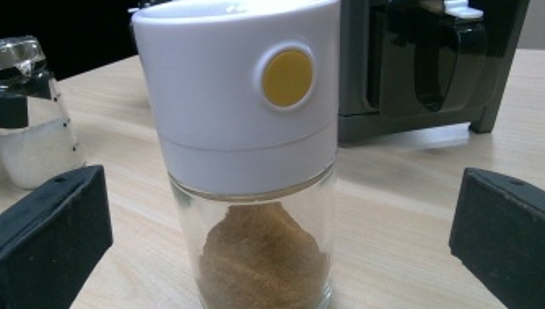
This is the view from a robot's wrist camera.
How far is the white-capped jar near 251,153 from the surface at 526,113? ~33.7 cm
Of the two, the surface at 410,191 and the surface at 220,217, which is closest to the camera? the surface at 220,217
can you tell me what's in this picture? a clear jar of brown powder with a white top stands between two dark gripper fingers on a light wood surface, with another clear container of white stuff to the left and a black appliance behind.
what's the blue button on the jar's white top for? the button is yellow, not blue, and its use isn't shown
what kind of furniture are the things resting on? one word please table
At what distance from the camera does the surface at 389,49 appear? ~23.0 cm
